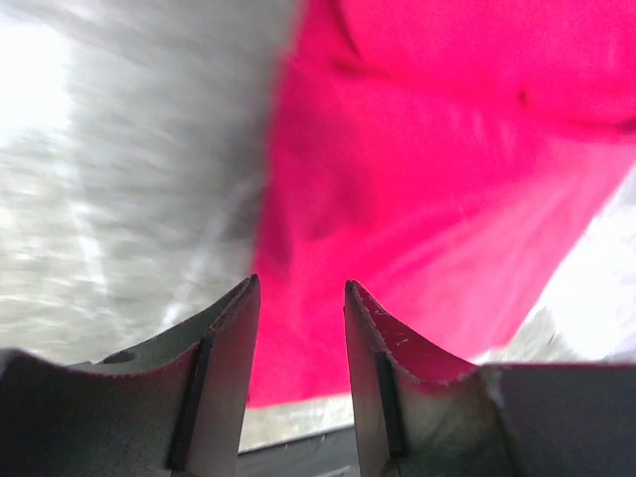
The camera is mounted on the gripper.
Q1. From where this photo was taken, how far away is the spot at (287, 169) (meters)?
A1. 0.15m

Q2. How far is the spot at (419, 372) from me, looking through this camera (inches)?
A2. 3in

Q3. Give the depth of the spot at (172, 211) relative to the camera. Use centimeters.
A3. 15cm

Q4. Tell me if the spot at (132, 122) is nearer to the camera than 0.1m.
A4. No

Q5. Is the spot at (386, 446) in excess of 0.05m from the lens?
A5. Yes

